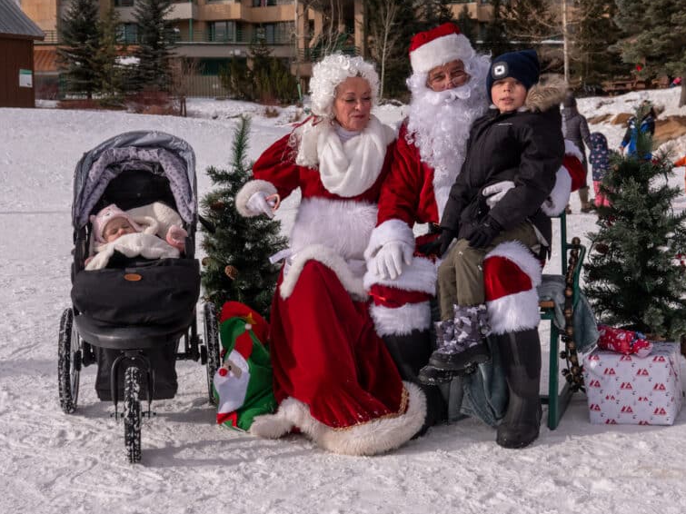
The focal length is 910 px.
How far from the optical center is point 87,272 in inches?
173

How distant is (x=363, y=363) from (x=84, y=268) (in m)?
1.54

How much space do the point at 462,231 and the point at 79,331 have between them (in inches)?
76.1

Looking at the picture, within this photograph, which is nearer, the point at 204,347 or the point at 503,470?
the point at 503,470

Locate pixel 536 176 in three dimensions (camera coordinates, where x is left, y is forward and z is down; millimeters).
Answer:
(-920, 4318, -382)

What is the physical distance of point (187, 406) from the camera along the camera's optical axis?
5.26 meters

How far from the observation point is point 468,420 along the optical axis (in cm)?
491

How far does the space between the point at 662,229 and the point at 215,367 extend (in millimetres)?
2523

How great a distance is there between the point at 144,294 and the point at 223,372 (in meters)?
0.67

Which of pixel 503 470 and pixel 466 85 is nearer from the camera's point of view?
pixel 503 470

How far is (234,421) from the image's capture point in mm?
4723

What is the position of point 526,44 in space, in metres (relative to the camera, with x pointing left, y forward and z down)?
(-9.24, 45.60, -10.73)

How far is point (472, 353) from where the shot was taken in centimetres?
430

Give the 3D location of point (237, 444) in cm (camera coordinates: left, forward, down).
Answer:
(52, 458, 93)

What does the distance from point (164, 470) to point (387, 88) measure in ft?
123

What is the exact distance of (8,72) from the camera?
30779mm

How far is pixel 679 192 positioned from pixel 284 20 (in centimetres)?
5052

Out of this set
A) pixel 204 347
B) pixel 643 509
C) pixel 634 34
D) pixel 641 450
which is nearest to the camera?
pixel 643 509

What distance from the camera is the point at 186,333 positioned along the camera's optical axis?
500cm

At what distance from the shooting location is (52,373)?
5.91m

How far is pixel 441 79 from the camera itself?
195 inches

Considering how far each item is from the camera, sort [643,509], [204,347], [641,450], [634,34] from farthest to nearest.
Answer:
1. [634,34]
2. [204,347]
3. [641,450]
4. [643,509]

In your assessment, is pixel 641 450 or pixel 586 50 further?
pixel 586 50
